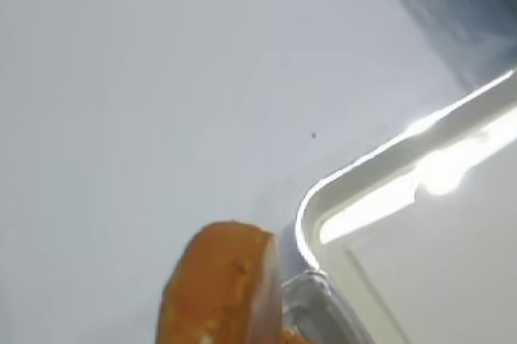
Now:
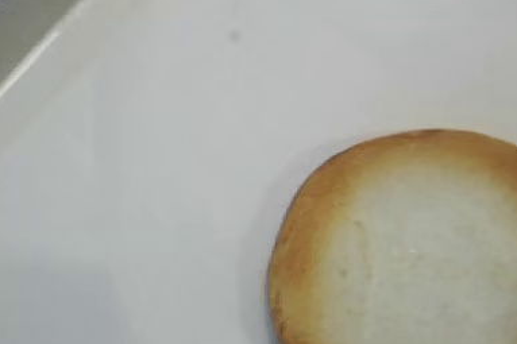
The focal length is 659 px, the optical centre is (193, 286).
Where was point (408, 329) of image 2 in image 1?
out of view
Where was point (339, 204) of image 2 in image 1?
out of view
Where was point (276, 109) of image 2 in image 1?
out of view
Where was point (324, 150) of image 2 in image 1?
out of view
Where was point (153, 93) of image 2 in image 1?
out of view
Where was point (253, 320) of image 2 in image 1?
out of view
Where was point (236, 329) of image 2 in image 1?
out of view
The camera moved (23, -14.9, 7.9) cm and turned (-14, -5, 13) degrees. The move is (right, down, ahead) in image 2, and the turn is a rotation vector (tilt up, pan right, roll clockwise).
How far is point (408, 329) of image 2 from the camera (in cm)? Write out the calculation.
In image 1: out of view, so can't triangulate
Estimated depth ≈ 20.6 cm
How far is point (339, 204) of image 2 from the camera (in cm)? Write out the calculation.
In image 1: out of view, so can't triangulate
Estimated depth ≈ 20.6 cm
